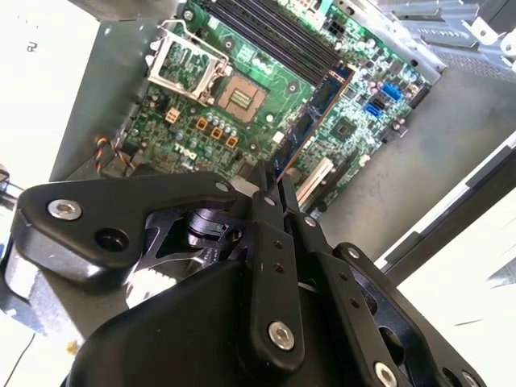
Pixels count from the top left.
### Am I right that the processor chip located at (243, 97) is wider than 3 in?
Nope

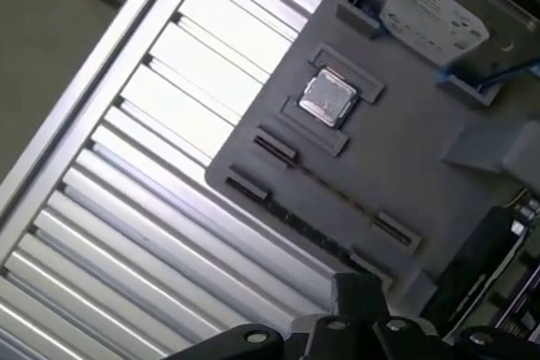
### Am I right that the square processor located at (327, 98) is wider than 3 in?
Nope

